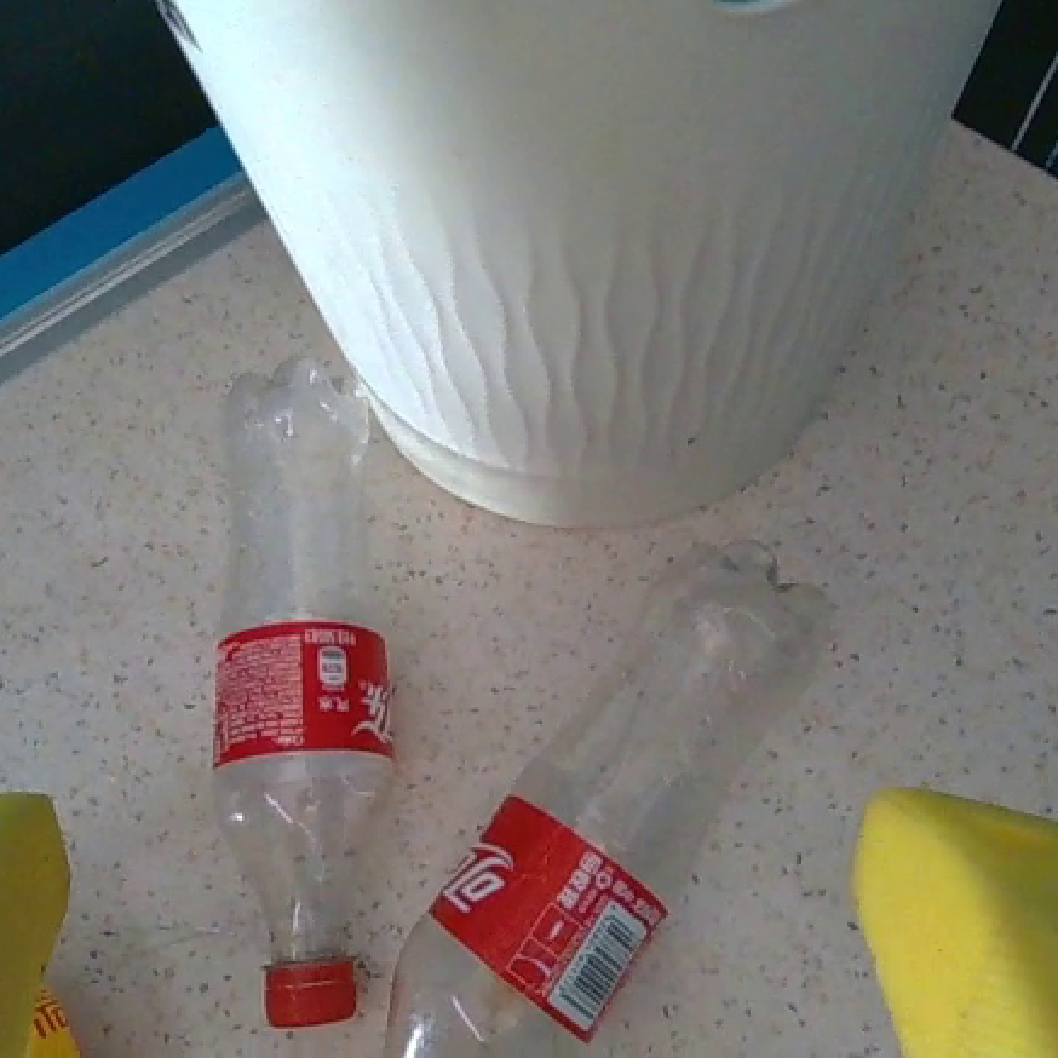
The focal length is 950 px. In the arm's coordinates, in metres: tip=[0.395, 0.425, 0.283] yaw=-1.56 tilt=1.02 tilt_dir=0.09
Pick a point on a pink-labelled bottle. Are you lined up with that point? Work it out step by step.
Pink-labelled bottle: at (526, 943)
Where the gripper would land, going straight down: (550, 992)
Offset right in the image ≈ -0.006 m
Offset up in the image ≈ 0.013 m
Image right, in the arm's axes = (cos(yaw), sin(yaw)) = (cos(-1.56), sin(-1.56)) = (0.011, -1.000)
Image up, in the arm's axes = (-sin(yaw), cos(yaw)) = (1.000, 0.011)
Move = offset right · image right + offset up · image up = -0.006 · (0.011, -1.000) + 0.013 · (1.000, 0.011) = (0.013, 0.006) m
Target = tip + move = (0.395, 0.425) + (0.013, 0.006) = (0.408, 0.431) m
Distance to move = √(0.013² + 0.006²) = 0.014 m
Lined up (within 0.02 m)? 0.014 < 0.02, so yes
